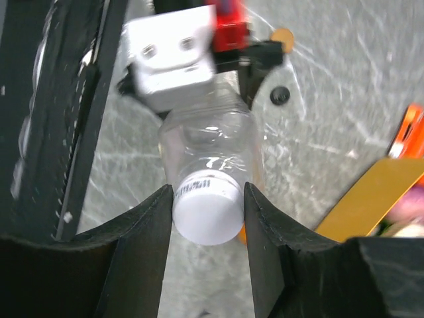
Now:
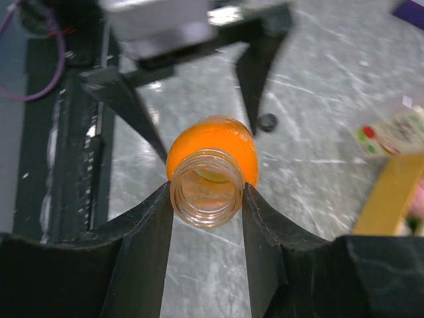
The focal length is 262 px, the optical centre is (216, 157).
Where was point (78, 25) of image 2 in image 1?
out of view
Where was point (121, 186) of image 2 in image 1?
[113, 126]
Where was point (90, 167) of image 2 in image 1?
[80, 98]
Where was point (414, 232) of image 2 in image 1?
[381, 233]
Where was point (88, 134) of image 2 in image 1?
[84, 60]
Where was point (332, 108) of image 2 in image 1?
[344, 97]
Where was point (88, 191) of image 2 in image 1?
[75, 124]
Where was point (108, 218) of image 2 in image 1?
[94, 157]
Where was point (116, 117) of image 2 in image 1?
[119, 48]
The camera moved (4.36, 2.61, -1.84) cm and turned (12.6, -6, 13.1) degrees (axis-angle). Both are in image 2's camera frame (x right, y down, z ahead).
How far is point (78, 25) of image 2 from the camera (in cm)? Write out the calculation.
Same point in image 1: out of view, so can't triangulate
Depth ~ 44.3 cm
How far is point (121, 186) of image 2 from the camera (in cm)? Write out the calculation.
Same point in image 1: (113, 126)
Lens distortion: small
Without the rotation = (113, 126) rotated by (-12.6, 6, -13.1) degrees = (145, 204)
Shift in x = 145 - 121 = 24 px
Pixels from centre = 145 - 216 = -71 px
Depth = (focal length * move right - pixels from centre * move ahead) / shift = (262 * 4.36 - (-71) * (-1.84)) / 24 = (1142.32 - 130.64) / 24 = 1011.68 / 24 = 42.2 cm
